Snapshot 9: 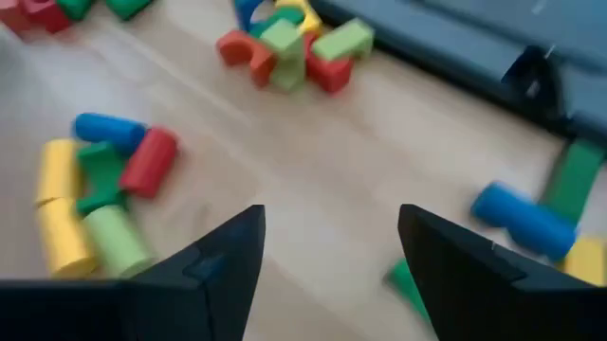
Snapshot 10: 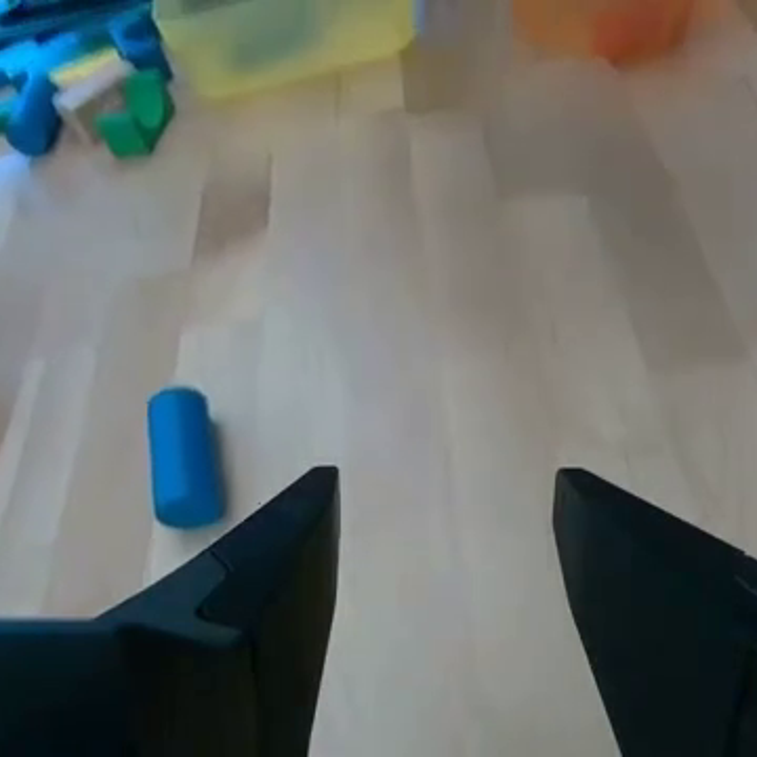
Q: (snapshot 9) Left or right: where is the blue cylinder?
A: Right
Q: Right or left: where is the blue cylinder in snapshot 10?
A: Left
